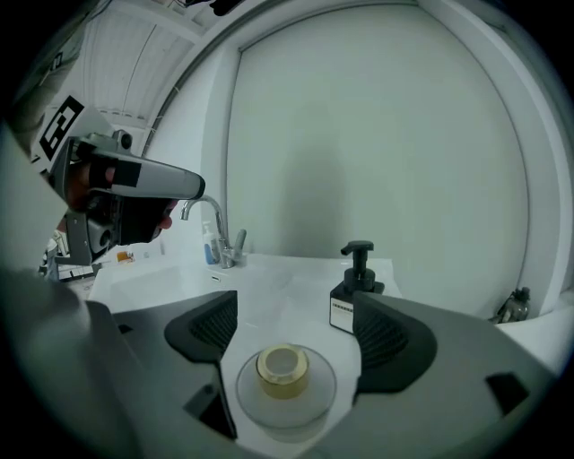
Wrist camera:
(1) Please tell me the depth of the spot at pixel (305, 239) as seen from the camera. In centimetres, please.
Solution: Roughly 53.1 cm
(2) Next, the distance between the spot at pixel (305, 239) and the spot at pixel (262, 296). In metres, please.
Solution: Roughly 0.287 m
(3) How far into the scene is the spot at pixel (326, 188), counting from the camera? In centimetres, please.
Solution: Roughly 47.3 cm
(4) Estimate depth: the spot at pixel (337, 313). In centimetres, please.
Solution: Roughly 17.5 cm
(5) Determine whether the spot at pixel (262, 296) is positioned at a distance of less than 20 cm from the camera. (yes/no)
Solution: No
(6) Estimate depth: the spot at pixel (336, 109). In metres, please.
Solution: Roughly 0.414 m
